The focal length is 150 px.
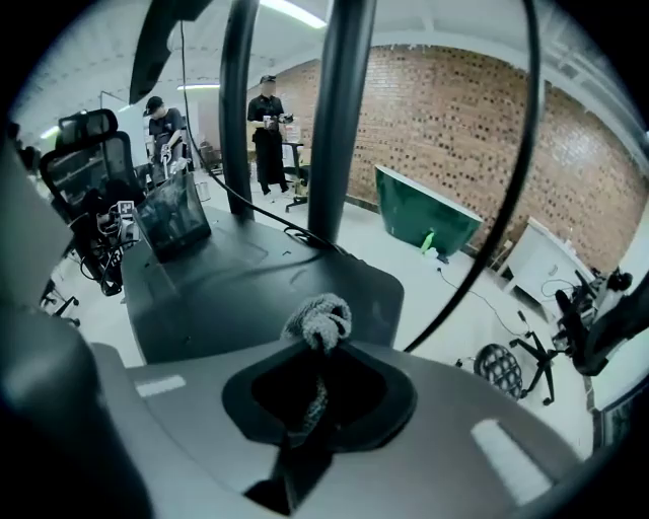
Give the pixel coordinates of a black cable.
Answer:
[507, 203]

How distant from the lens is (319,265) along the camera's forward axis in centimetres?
17.7

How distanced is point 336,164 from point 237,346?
195mm

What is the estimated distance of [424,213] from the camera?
1.294 metres

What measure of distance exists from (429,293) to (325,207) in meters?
1.207

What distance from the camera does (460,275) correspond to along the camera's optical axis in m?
1.204

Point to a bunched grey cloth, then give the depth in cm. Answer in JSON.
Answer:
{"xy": [319, 316], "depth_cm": 9.8}

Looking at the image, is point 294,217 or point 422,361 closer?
point 422,361

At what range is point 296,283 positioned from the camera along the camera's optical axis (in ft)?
0.504

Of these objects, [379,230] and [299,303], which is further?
[379,230]

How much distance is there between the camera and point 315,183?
170mm

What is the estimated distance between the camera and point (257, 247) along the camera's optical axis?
0.195 meters

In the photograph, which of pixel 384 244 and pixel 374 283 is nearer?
pixel 374 283

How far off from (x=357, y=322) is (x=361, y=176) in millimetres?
2419

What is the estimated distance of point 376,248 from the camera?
1443 millimetres

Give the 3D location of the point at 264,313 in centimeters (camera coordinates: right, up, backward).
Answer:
(-5.3, -4.6, -12.6)

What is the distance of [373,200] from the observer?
215.3cm

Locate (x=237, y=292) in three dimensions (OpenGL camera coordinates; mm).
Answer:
(-87, -31, -139)

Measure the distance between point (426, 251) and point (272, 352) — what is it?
1689mm
